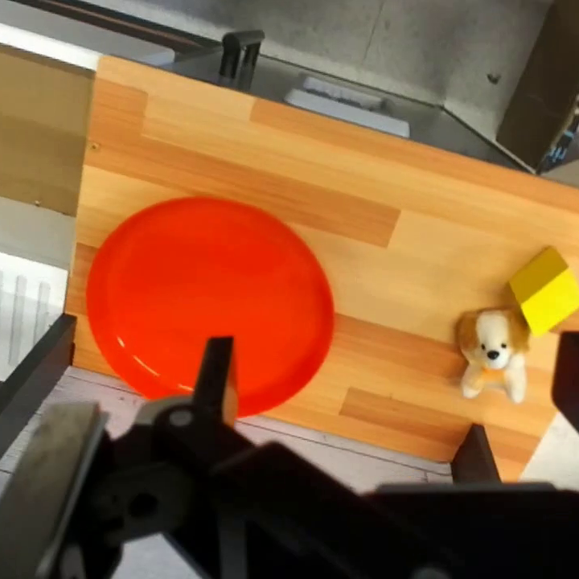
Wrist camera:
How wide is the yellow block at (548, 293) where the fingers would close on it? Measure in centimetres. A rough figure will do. 4 centimetres
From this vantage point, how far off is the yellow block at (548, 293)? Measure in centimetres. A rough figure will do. 40 centimetres
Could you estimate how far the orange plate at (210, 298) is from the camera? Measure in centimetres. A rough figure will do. 45 centimetres
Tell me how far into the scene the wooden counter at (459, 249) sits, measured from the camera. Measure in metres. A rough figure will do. 0.42 metres
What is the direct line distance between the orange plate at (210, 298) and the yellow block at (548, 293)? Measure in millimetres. 243 millimetres
